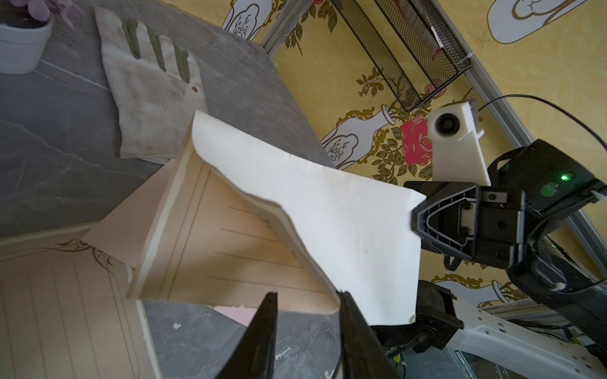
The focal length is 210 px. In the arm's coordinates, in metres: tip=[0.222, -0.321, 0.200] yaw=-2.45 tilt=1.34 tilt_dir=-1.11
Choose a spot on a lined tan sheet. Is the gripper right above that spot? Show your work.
Lined tan sheet: pixel (70, 322)
Spot straight below the gripper: (159, 355)
Gap right in the image ≈ -0.071 m
Gap up in the image ≈ 0.013 m
Image right, in the arm's axes = (cos(yaw), sin(yaw)) = (cos(-2.45), sin(-2.45)) = (-0.770, -0.638)
Image up, in the arm's axes = (-sin(yaw), cos(yaw)) = (0.638, -0.770)
Move = gap right · image right + gap up · image up = -0.071 · (-0.770, -0.638) + 0.013 · (0.638, -0.770) = (0.063, 0.035) m
Goal = tip + move = (0.222, -0.321) + (0.063, 0.035) = (0.285, -0.286) m
Length of the move = √(0.063² + 0.035²) = 0.072 m
Lined up (within 0.02 m)? 0.072 ≥ 0.02, so no
